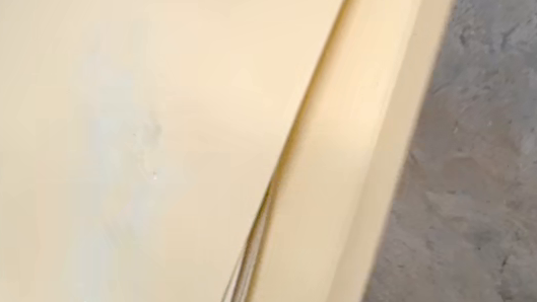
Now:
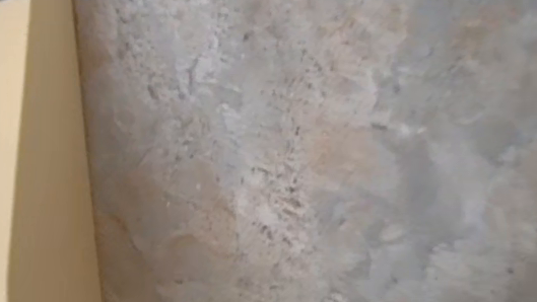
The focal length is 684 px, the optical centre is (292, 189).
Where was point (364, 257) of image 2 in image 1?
out of view
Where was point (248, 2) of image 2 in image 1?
out of view
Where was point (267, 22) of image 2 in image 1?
out of view
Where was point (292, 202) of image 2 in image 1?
out of view
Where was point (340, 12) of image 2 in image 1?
out of view
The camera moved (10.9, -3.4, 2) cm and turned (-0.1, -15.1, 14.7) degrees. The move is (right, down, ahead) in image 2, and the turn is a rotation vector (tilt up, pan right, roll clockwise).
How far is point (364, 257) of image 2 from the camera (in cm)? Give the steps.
Same point in image 1: out of view, so can't triangulate
Estimated depth ≈ 12.2 cm
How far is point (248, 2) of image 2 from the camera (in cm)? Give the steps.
Same point in image 1: out of view, so can't triangulate
Estimated depth ≈ 13.2 cm
